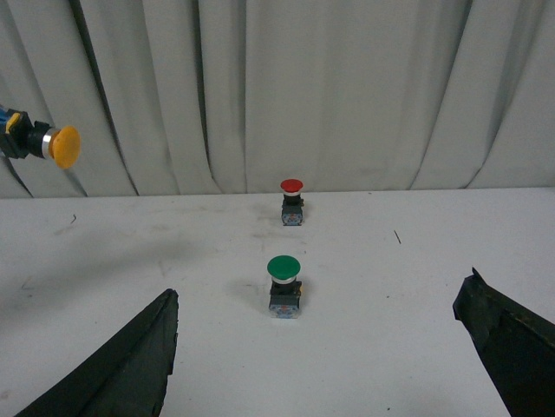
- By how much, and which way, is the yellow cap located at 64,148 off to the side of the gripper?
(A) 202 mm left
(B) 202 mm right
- (A)
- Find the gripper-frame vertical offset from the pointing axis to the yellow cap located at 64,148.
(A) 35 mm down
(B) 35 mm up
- (A)
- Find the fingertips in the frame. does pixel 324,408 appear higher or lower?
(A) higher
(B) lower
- (B)
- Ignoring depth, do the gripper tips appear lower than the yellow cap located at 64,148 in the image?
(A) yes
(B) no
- (A)
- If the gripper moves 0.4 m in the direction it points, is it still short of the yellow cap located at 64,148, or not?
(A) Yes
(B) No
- (B)
